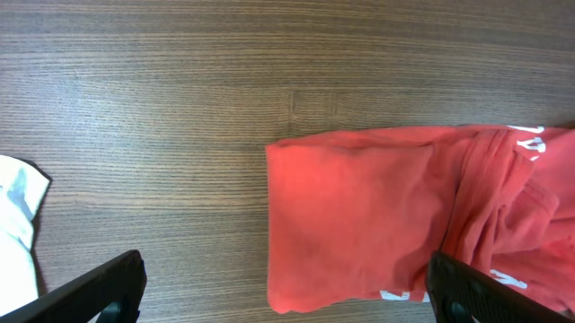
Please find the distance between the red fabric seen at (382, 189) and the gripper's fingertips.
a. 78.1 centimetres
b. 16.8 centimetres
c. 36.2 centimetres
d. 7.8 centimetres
b
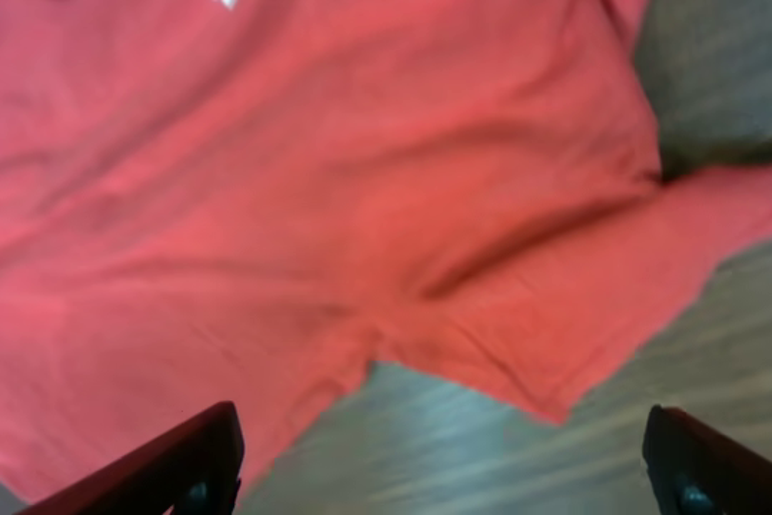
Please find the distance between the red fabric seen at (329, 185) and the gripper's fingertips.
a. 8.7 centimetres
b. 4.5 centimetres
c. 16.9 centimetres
c
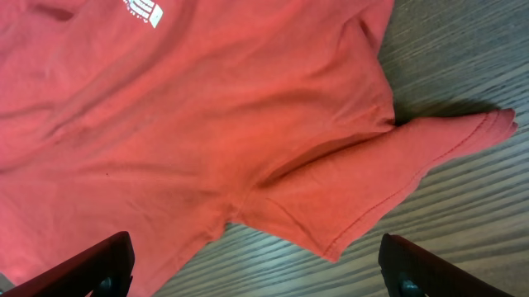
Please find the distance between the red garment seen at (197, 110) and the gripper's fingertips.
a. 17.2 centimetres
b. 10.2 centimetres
a
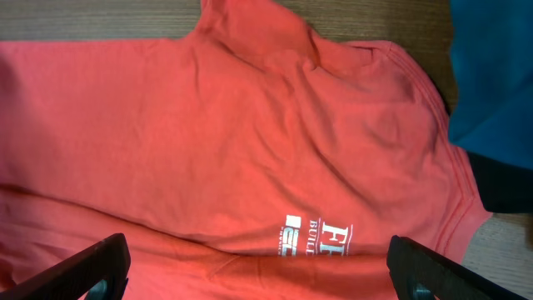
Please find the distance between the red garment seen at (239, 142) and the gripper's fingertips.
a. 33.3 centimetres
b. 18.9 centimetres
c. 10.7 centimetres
b
